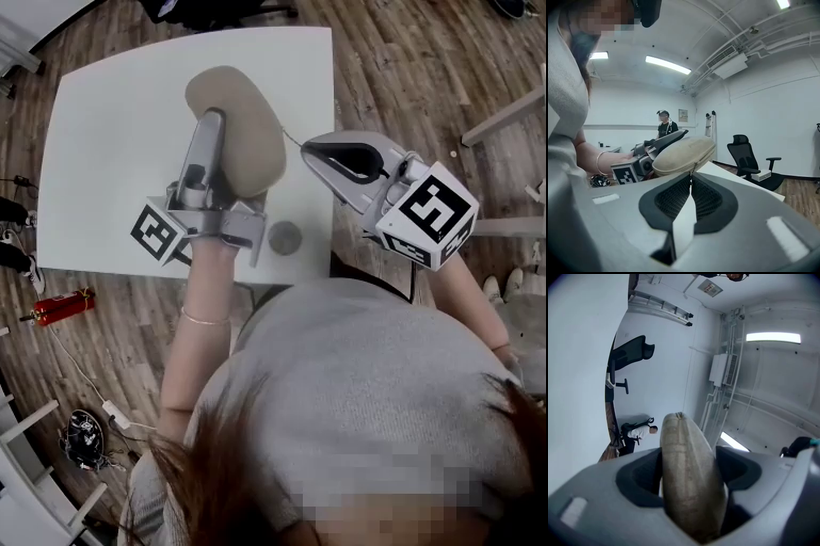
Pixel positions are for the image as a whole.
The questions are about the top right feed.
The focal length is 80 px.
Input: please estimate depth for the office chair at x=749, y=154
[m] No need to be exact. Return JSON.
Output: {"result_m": 1.03}
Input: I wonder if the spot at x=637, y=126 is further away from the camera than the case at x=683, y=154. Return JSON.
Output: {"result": true}
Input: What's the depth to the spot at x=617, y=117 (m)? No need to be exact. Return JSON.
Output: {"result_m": 2.23}
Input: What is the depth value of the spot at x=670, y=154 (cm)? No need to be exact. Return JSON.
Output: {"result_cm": 13}
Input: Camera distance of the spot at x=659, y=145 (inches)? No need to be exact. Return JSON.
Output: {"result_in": 7}
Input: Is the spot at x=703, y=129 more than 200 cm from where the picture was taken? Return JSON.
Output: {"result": true}
